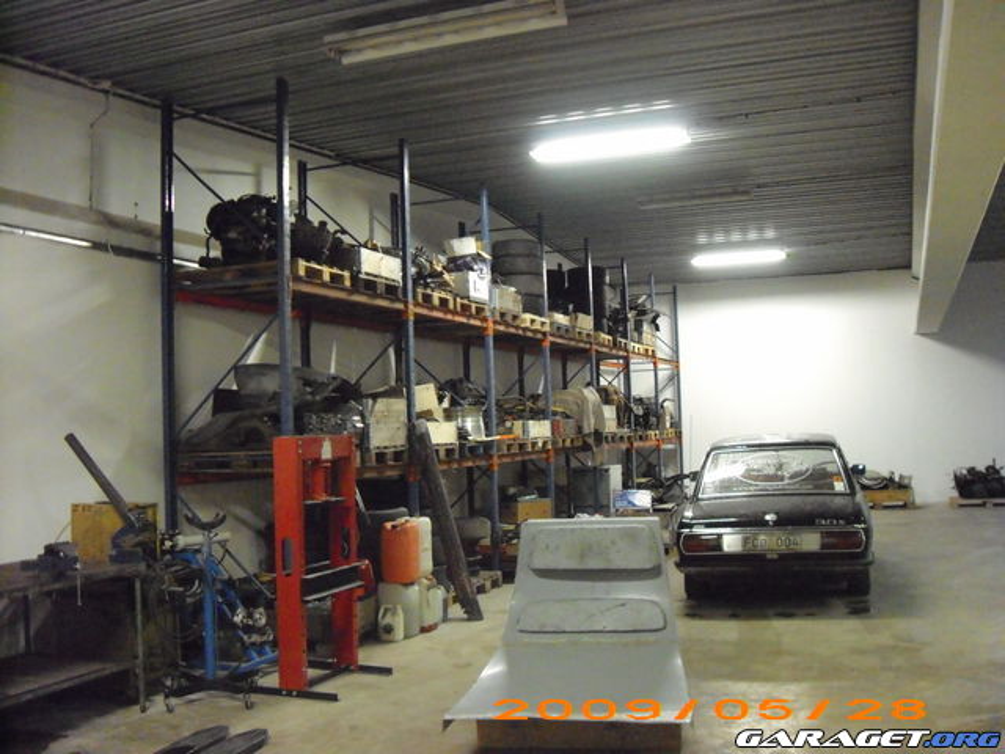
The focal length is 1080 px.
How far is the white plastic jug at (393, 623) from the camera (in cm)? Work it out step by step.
Edges: (391, 605), (391, 642)
Physical size ≈ 28.8 cm
Size in pixels = 642 - 605 = 37 px
Distance = focal length × physical size / size in pixels = 1080 × 28.8 / 37 = 840.6 cm
